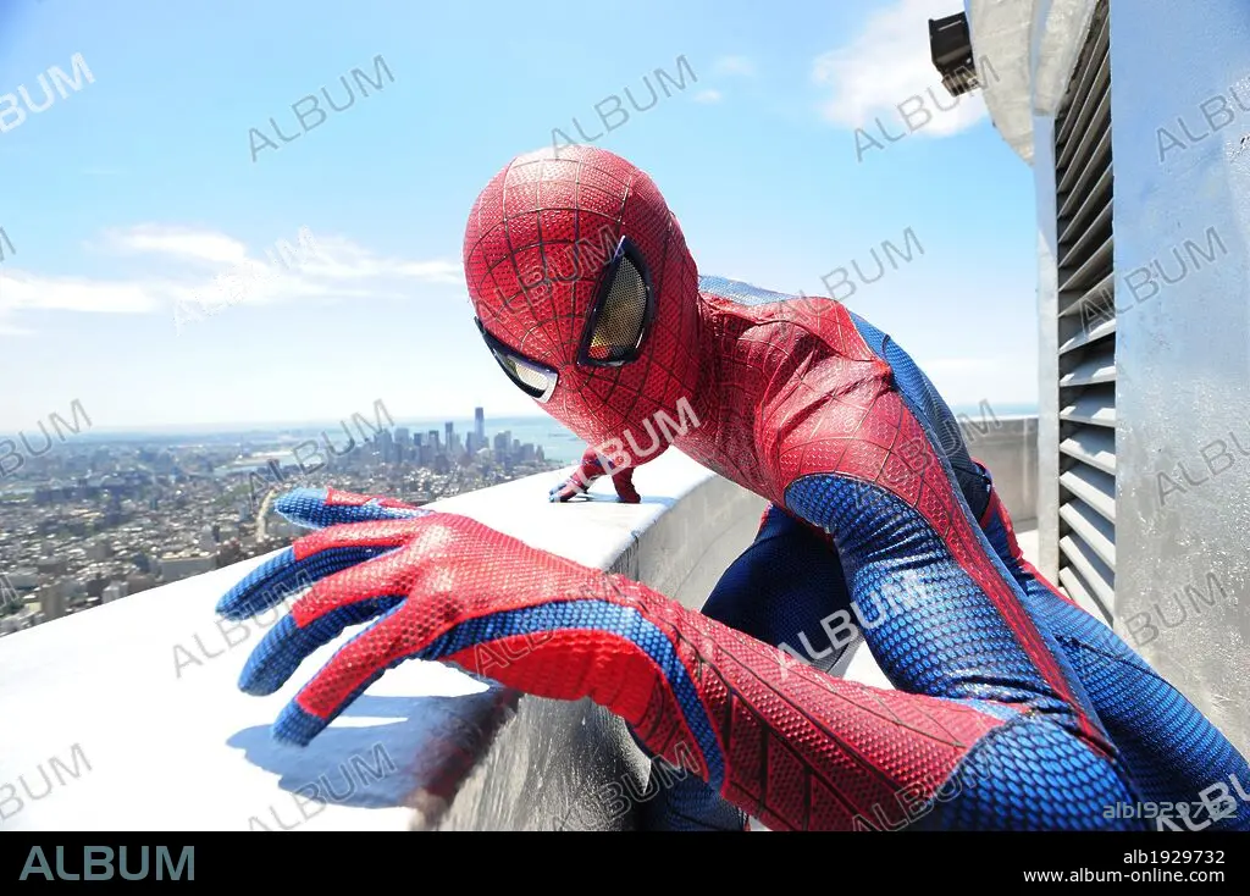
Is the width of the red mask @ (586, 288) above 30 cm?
No
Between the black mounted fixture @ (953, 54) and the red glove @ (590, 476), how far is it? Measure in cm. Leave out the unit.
180.2
